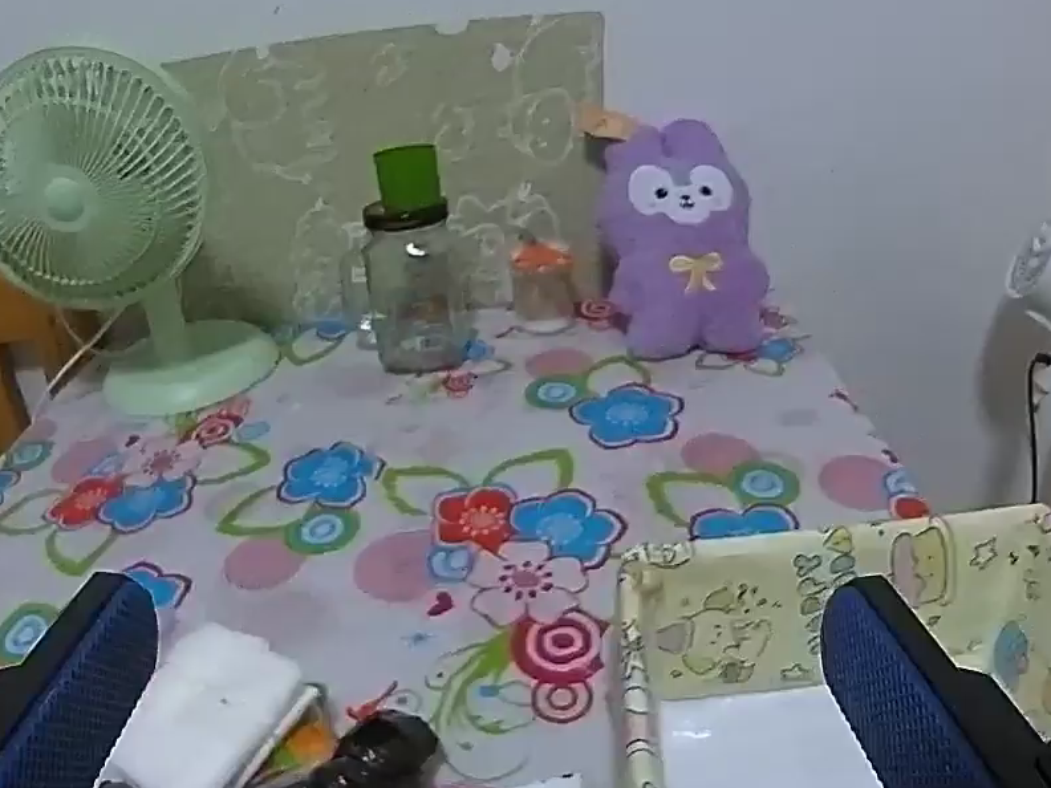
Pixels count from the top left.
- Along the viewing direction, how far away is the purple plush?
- 678 mm
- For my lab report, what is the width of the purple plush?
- 121 mm
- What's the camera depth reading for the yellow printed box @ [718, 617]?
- 318 mm
